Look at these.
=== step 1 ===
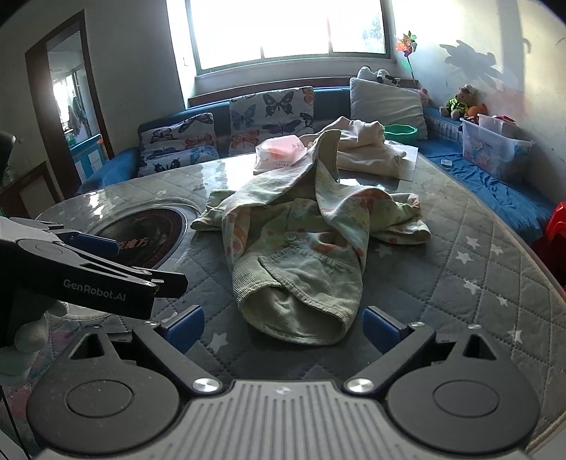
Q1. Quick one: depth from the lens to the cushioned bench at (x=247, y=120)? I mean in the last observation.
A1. 1753 millimeters

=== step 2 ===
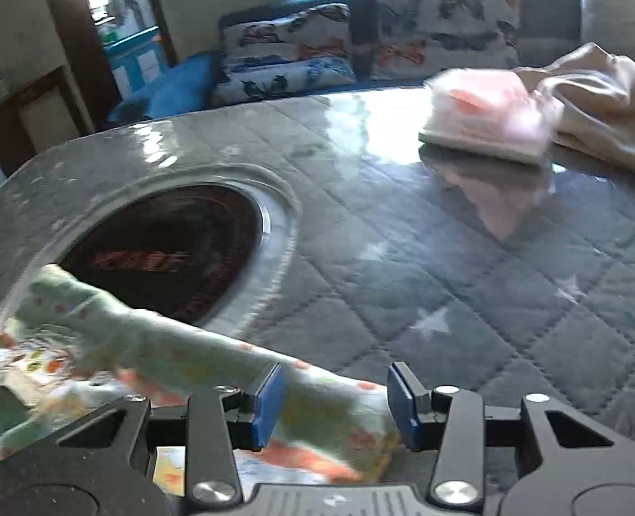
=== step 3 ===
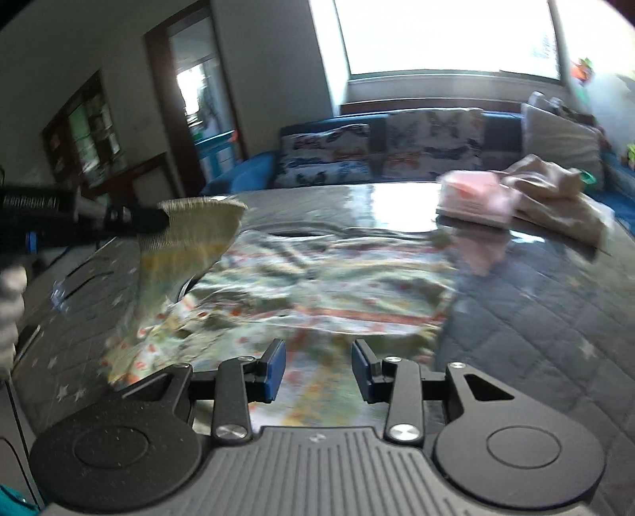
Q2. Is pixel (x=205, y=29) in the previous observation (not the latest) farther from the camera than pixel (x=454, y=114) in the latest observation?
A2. yes

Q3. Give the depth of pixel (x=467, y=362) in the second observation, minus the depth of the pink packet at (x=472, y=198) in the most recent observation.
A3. -190 millimeters

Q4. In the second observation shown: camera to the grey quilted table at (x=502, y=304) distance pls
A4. 222 millimeters

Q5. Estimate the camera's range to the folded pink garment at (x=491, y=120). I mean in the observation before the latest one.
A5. 324 millimeters

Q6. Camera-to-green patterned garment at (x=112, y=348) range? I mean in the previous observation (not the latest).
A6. 240 millimeters

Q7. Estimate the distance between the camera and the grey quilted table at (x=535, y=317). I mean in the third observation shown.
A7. 230 millimeters

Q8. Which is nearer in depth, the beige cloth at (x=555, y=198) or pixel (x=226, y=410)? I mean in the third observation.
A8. pixel (x=226, y=410)

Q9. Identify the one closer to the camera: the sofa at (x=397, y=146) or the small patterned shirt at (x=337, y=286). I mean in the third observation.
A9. the small patterned shirt

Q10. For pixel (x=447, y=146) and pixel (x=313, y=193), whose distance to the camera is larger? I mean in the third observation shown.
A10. pixel (x=447, y=146)

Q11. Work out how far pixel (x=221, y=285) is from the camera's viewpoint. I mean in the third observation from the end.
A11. 282 millimeters

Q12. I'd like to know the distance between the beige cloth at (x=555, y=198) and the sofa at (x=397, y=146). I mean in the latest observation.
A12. 1510 millimeters

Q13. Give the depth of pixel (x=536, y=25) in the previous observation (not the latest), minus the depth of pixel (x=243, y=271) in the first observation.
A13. 1155 millimeters

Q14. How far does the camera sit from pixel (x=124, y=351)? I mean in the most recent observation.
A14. 287 millimeters

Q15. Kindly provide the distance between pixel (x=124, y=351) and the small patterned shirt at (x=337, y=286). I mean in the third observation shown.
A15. 267 millimeters

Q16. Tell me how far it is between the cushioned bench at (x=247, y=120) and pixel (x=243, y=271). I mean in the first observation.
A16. 1789 millimeters

